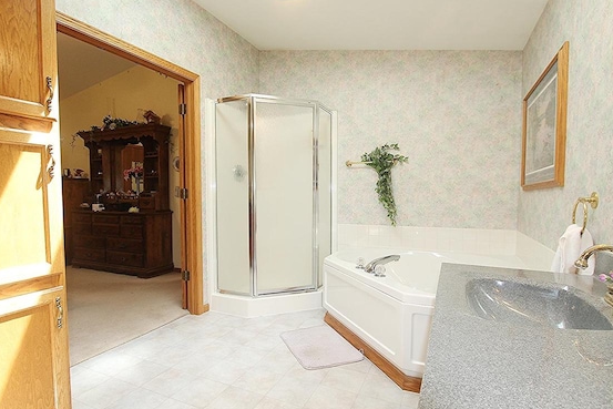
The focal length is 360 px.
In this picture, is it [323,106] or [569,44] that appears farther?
[323,106]

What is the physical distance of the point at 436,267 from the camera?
10.8ft

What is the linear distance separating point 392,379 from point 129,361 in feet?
5.45

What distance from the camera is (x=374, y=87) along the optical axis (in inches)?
145

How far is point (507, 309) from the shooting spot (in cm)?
139

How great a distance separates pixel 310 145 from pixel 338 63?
0.98 m

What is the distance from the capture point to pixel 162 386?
201cm

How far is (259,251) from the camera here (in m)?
3.23

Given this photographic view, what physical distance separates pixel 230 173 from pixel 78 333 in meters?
1.73

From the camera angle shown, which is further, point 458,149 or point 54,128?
point 458,149

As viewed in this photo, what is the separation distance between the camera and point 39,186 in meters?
1.44

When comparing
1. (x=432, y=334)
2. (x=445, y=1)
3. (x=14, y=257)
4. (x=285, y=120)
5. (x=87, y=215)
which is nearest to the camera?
(x=432, y=334)

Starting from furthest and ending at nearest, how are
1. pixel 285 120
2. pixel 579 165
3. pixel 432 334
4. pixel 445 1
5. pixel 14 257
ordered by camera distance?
1. pixel 285 120
2. pixel 445 1
3. pixel 579 165
4. pixel 14 257
5. pixel 432 334

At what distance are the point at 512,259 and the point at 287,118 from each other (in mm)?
2330

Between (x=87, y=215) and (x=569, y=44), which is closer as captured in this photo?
(x=569, y=44)

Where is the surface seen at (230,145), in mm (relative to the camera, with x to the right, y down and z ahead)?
(-683, -522, 3224)

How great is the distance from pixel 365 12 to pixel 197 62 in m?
1.41

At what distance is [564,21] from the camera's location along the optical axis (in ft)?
7.38

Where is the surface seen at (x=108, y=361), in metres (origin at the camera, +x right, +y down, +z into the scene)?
(-1.29, 1.02, 2.30)

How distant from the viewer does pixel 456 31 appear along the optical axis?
318 centimetres

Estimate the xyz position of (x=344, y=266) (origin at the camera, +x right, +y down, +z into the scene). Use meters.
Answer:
(0.29, 0.48, 2.79)

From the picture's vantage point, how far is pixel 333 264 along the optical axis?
2957 millimetres

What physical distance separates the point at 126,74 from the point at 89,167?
1539 millimetres
